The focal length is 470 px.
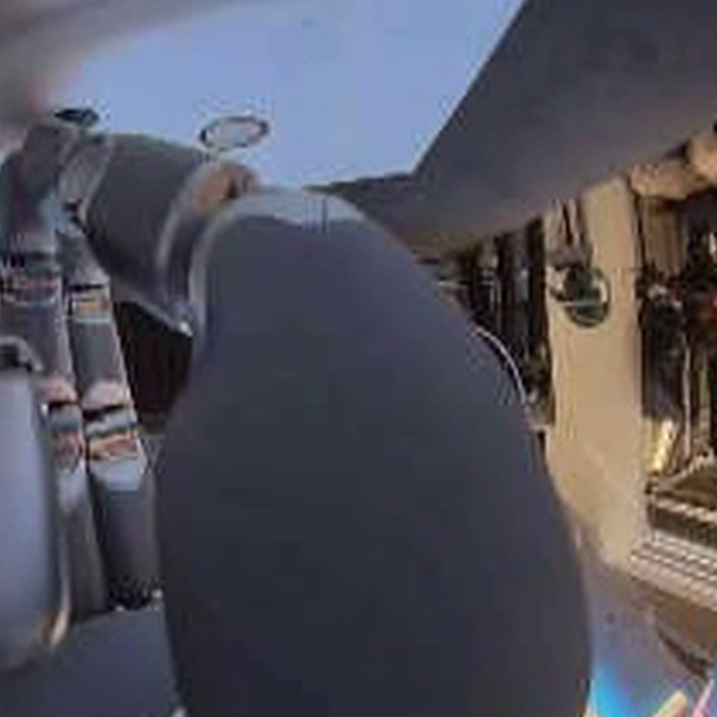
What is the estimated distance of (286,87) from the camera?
0.406 ft

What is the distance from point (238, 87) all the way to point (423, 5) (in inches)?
2.02

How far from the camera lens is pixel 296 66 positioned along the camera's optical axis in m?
0.113

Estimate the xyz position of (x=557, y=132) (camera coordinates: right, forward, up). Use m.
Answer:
(0.109, 0.233, 0.090)

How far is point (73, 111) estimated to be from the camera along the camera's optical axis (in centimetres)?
9.5

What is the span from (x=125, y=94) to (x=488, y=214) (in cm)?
37.2

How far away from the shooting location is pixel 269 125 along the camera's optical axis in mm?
144

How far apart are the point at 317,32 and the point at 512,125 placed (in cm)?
14.4

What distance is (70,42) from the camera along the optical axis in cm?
7.3

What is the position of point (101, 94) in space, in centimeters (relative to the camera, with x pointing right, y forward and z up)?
(-5.9, 9.4, 5.3)

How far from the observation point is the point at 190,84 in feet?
0.341

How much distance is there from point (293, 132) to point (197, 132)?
0.131 ft

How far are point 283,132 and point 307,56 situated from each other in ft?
0.156

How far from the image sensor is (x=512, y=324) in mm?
653

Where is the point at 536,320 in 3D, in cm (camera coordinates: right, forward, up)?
(25.9, 67.3, 4.0)

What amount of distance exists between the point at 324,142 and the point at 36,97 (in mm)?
114

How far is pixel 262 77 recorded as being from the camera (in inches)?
4.46

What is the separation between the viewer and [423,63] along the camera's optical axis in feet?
0.446
